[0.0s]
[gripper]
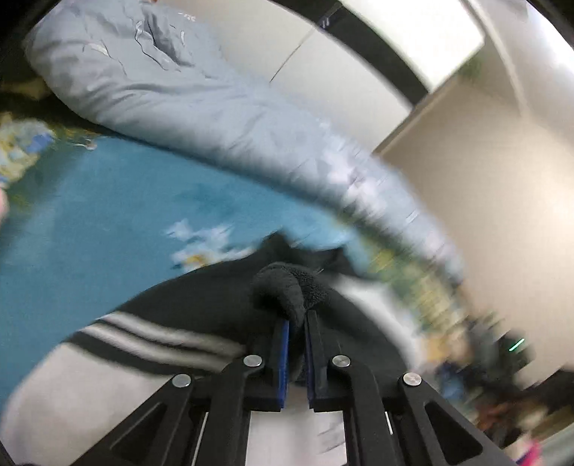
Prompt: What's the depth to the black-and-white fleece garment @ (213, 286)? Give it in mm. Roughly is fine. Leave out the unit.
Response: 194

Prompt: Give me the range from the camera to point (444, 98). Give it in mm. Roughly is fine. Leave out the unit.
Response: 2362

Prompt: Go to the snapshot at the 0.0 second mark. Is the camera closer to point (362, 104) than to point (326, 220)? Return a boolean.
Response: False

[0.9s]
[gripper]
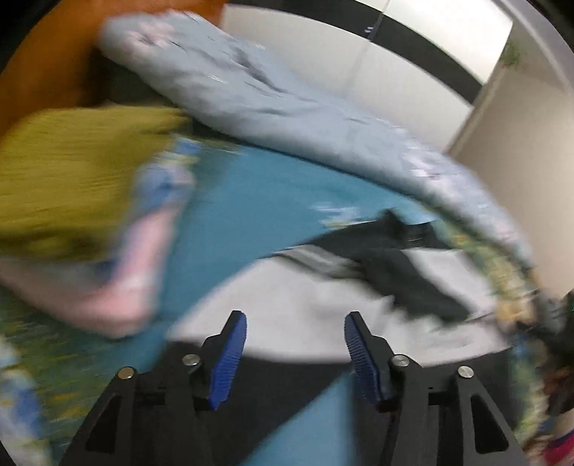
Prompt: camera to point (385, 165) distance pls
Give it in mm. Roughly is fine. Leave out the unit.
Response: 538

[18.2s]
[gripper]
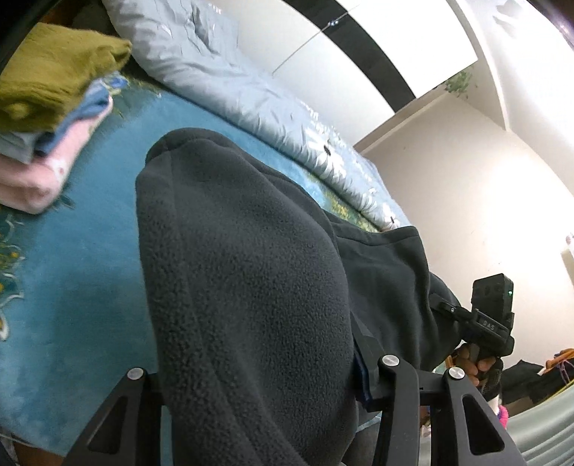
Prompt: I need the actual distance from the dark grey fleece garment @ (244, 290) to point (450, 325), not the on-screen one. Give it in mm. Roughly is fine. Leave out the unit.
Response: 307

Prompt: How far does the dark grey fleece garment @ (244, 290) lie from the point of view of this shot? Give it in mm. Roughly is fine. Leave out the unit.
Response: 77

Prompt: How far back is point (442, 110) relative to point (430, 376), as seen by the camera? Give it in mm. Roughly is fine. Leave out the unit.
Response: 2512

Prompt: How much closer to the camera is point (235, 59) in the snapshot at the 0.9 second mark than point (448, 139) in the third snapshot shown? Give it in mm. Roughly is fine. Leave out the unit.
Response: 1821

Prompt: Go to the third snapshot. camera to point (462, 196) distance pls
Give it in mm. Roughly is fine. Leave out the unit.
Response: 2012

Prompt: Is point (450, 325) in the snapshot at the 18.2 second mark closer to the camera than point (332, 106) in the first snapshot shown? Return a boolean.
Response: True

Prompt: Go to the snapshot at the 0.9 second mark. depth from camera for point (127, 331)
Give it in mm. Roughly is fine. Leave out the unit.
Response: 154

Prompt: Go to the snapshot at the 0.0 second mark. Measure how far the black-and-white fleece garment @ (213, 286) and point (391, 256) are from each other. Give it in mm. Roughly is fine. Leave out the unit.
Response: 471

